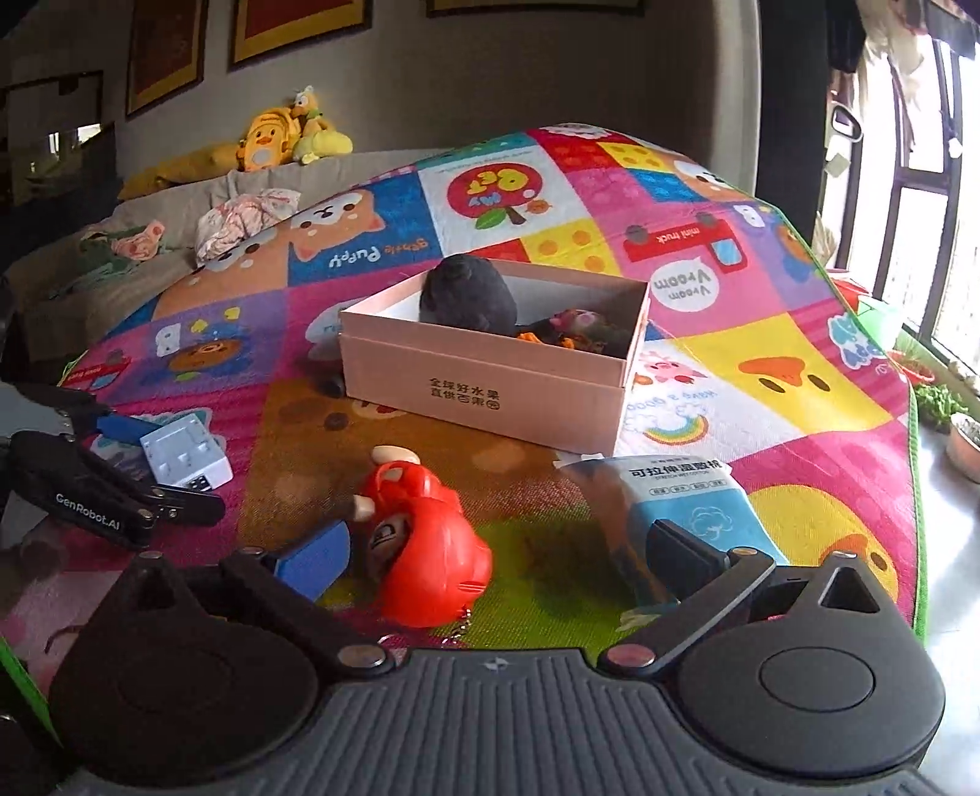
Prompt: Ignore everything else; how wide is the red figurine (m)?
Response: 0.043 metres

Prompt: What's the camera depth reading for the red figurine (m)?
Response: 0.157 metres

